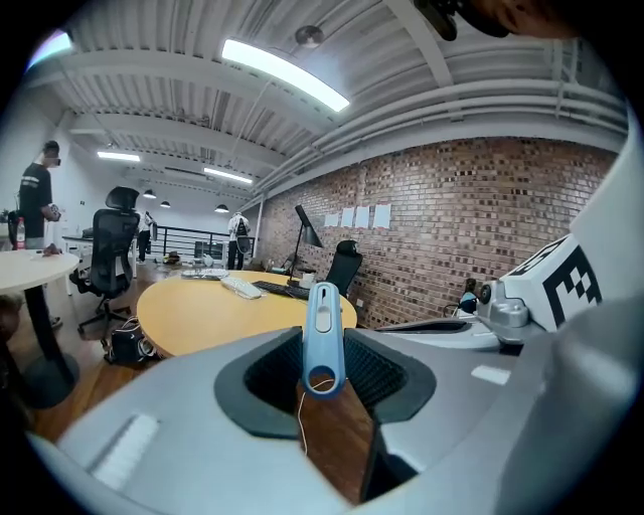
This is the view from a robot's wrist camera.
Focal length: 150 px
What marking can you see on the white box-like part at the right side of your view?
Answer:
A black and white square marker pattern
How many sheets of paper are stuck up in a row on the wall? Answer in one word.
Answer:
Four
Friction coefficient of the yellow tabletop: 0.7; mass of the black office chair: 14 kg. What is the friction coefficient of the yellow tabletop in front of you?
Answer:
It is 0.7
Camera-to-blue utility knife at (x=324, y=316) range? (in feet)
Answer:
Roughly 0.4 ft from the viewpoint.
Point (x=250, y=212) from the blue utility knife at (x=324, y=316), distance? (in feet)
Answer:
20.2 ft or so.
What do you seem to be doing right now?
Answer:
I seem to be holding a small tool between my gripper's fingers near a table.
